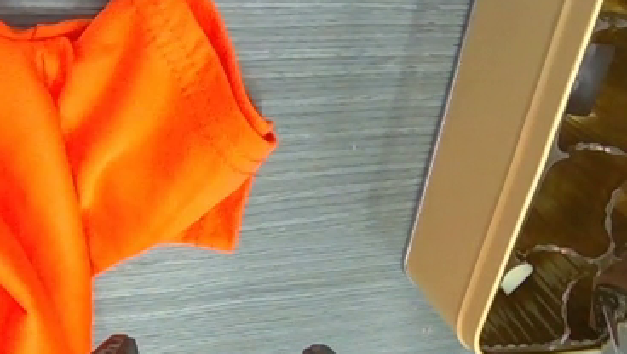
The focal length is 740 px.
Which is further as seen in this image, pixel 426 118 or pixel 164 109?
pixel 426 118

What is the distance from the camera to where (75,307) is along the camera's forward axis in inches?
9.69

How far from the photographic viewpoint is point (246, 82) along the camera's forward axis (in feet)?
0.86

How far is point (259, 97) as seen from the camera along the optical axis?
267 mm

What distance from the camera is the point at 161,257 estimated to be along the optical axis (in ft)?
0.92

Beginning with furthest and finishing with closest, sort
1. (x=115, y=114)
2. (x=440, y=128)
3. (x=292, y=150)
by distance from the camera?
(x=440, y=128) → (x=292, y=150) → (x=115, y=114)

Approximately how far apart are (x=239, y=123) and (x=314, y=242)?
0.10 meters

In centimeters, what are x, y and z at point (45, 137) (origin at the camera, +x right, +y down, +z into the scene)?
(-8.2, -1.2, 22.0)

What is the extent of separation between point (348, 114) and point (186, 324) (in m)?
0.11

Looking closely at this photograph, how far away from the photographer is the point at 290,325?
0.32 m

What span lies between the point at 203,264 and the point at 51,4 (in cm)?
11.6

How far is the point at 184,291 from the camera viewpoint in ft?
0.96

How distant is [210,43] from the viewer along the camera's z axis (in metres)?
0.23

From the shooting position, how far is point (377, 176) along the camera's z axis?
30.4 centimetres

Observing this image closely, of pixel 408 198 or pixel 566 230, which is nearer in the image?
pixel 566 230

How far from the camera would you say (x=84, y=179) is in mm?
236

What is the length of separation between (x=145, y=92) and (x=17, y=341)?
8.8 cm

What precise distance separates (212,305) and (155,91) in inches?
4.31

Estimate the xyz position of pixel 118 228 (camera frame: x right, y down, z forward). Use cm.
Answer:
(-6.7, 1.8, 24.8)

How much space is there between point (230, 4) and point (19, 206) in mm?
95

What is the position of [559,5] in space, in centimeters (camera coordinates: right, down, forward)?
(7.4, -5.1, 24.2)

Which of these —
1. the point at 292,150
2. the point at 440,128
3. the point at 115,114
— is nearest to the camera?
the point at 115,114
